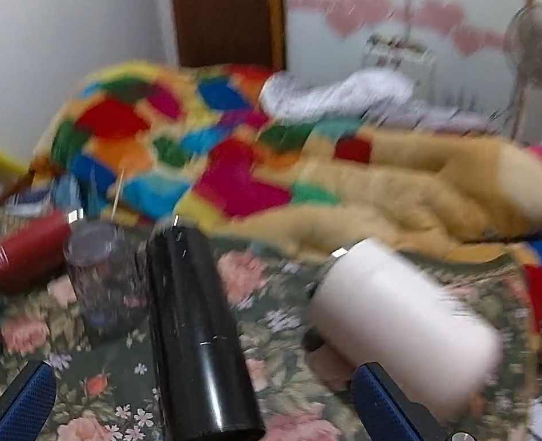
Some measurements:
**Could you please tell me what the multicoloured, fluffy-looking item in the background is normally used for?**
It looks like a blanket, which is normally used for keeping warm.

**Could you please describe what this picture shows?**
Several cylindrical objects, including black, white and red ones, lie or stand on a dark floral cloth, with a colourful blanket behind them and dark gripper tips at the bottom edge.

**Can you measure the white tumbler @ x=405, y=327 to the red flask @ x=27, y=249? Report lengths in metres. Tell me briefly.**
Looks like 0.352 m.

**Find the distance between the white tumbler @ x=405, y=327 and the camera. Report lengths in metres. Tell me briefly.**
Depth: 0.206 m.

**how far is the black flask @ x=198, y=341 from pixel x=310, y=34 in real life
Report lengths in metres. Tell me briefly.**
About 2.001 m apart.

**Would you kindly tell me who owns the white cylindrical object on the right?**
I'm afraid the photo can't tell me who owns it.

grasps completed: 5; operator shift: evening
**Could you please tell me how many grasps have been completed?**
5 grasps.

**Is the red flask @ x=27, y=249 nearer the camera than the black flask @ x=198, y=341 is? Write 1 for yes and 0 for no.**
0

